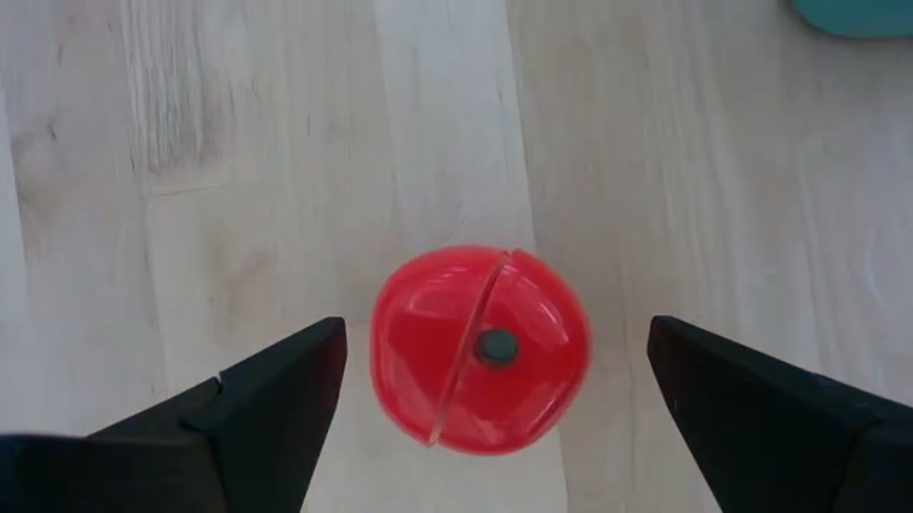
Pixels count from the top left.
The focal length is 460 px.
Relative to the gripper's current aim, how far over and up or down is the red roundish fruit, in meters?
0.005 m left; 0.003 m down
